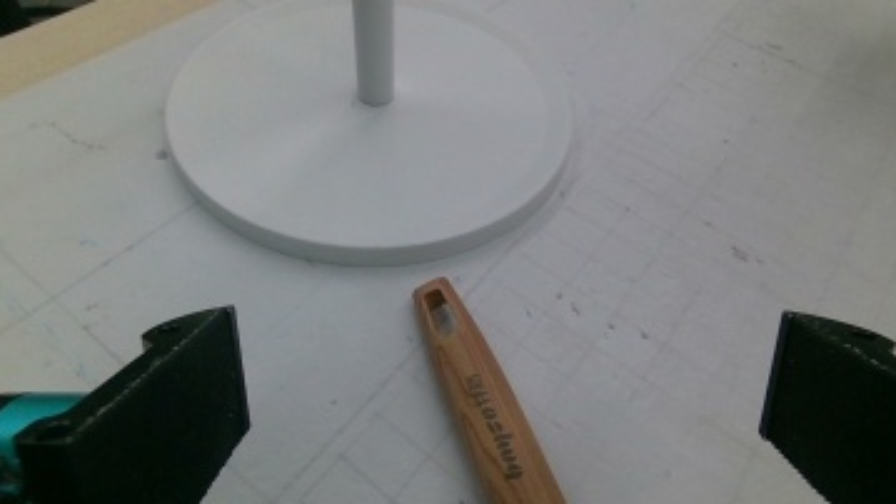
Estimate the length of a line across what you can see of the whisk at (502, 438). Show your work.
True size ≈ 2.1 cm
Edges: (469, 453), (529, 428)
Size in the image = sqrt((529 - 469)^2 + (453 - 428)^2) = 65 px
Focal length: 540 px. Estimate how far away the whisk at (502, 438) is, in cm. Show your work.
Distance from the camera = focal length * true size / size in the image = 540 * 2.1 / 65 = 17.4 cm
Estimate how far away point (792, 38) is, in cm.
37.3
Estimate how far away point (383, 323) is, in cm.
22.0
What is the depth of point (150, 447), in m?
0.07
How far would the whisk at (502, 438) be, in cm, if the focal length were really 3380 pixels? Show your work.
Distance from the camera = focal length * true size / size in the image = 3380 * 2.1 / 65 = 109.2 cm
